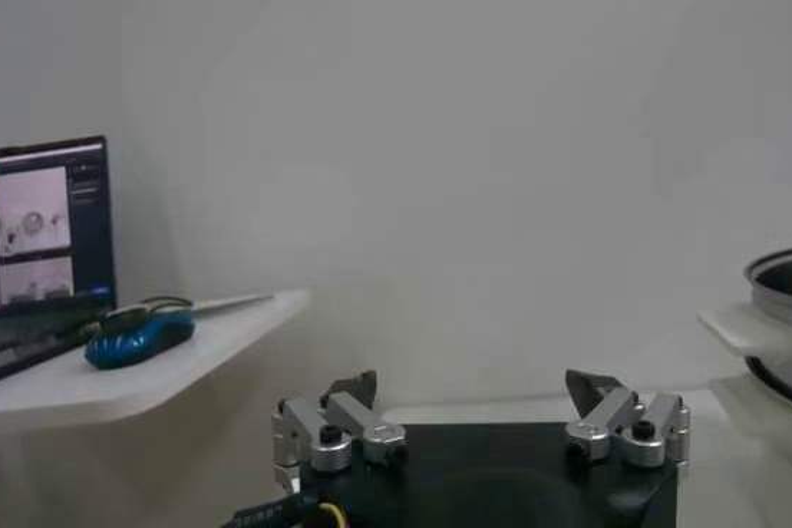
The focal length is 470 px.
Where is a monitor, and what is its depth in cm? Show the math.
Position in the image: (49, 264)
Endpoints: (40, 146), (50, 310)
Size in the image = √((50 - 40)² + (310 - 146)²) = 164 px
Physical size ≈ 23.0 cm
Depth = focal length · physical size / size in the image = 470 · 23.0 / 164 = 65.9 cm
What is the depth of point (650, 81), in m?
0.606
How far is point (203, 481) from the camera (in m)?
0.807
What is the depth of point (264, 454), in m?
0.781
